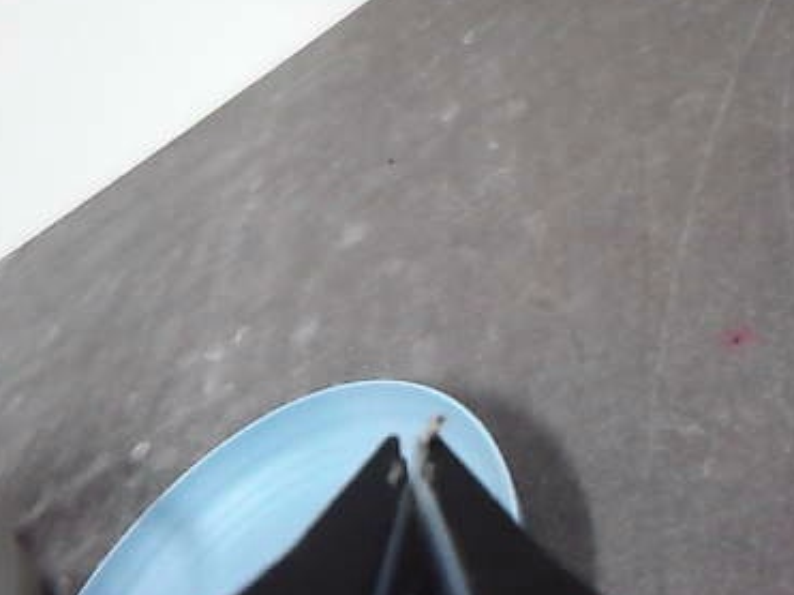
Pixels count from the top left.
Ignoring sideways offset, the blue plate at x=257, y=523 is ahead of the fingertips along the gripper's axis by 17.9 centimeters.
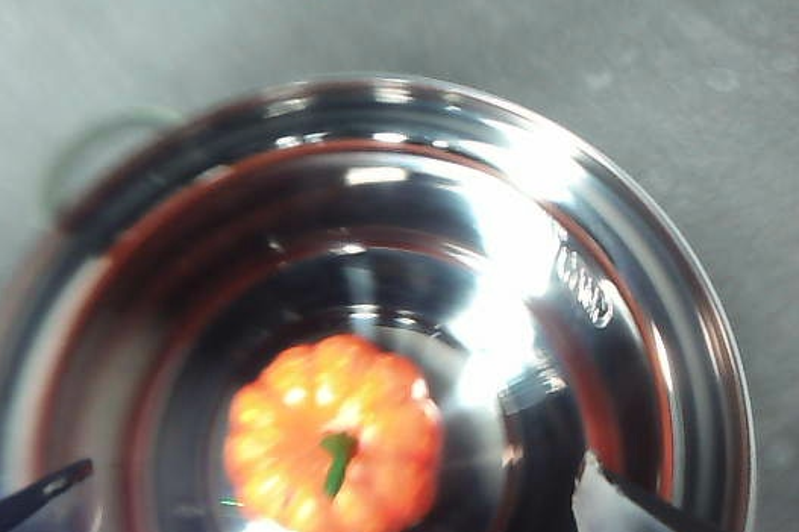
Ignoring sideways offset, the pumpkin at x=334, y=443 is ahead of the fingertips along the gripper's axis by 8.0 centimeters.
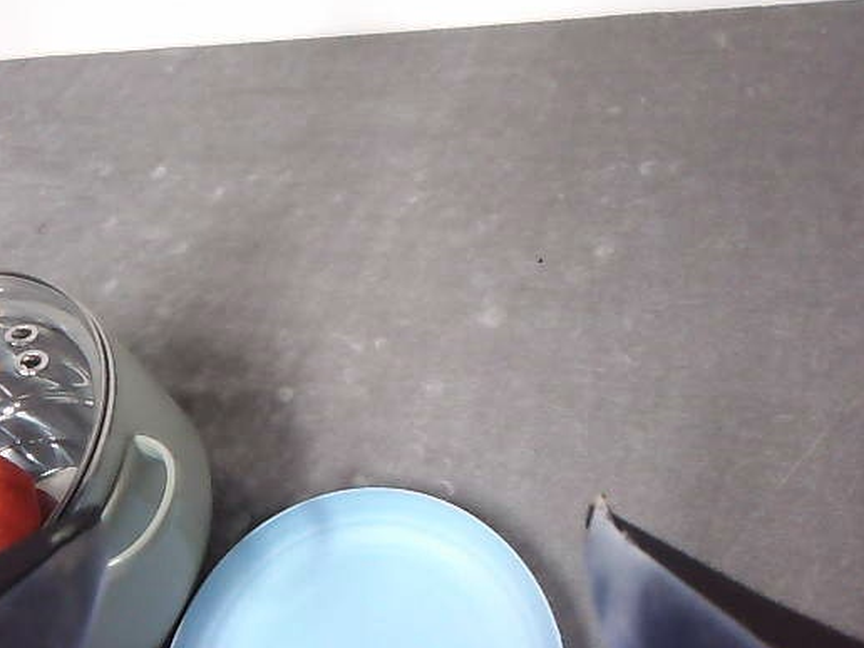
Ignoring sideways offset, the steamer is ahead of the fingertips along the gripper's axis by 15.6 centimeters.
